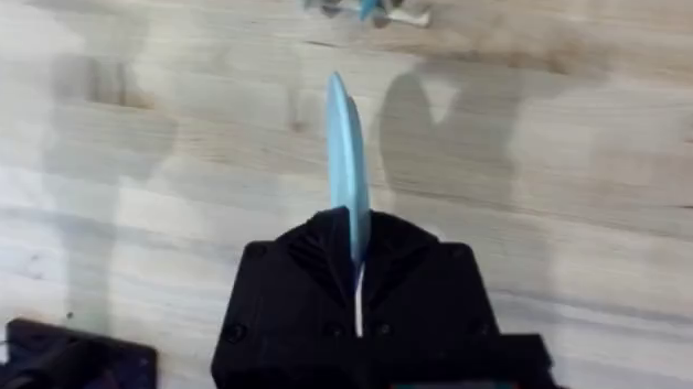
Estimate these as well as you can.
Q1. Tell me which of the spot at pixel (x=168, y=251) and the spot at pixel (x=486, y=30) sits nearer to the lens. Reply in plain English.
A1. Closer: the spot at pixel (x=486, y=30)

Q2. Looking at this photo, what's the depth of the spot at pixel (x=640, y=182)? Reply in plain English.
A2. Around 14.9 inches.

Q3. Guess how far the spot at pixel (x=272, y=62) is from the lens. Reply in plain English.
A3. 16.1 inches or so.

